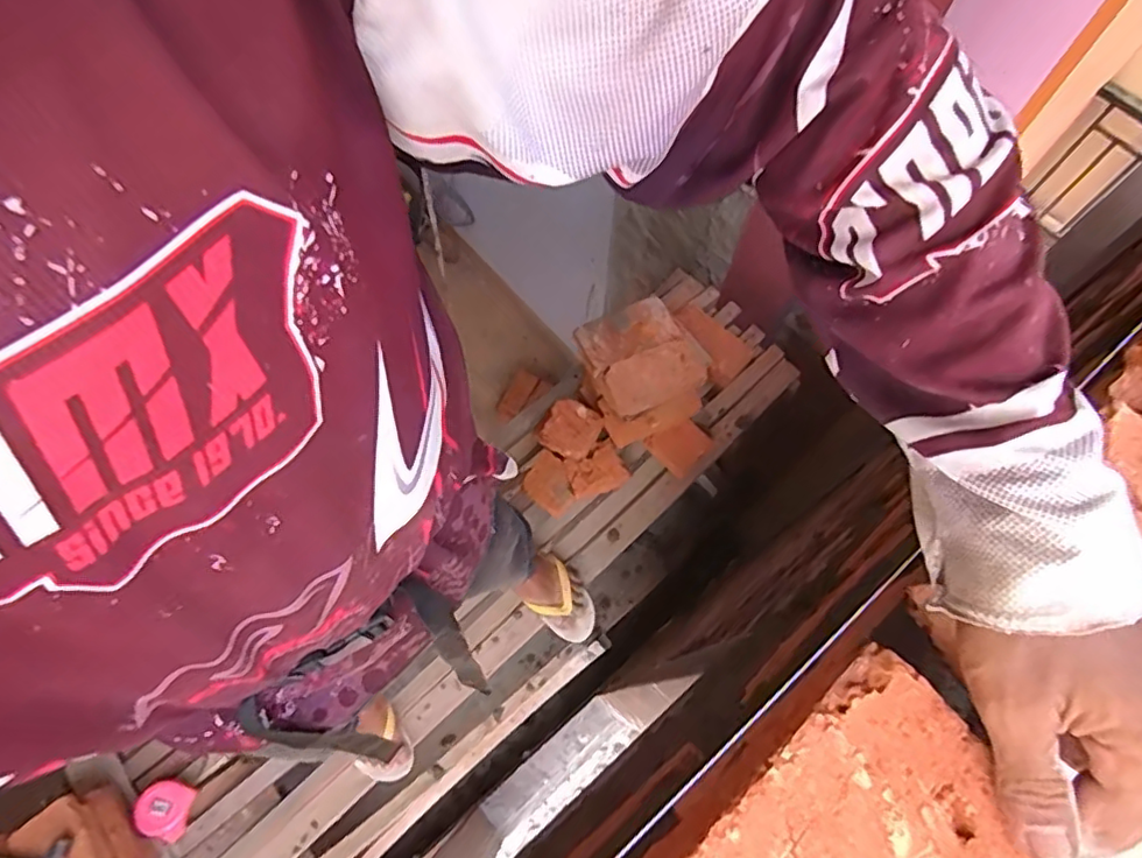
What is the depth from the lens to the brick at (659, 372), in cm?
132.4
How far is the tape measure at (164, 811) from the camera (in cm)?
117.6
